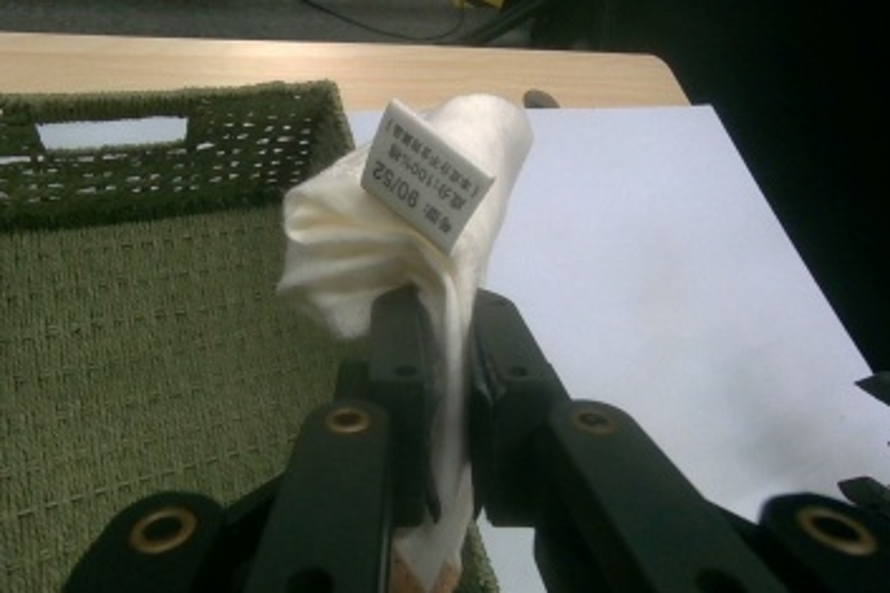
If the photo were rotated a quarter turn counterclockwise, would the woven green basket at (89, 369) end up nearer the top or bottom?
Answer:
bottom
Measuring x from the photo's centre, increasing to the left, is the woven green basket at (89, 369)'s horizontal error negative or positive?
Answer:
positive
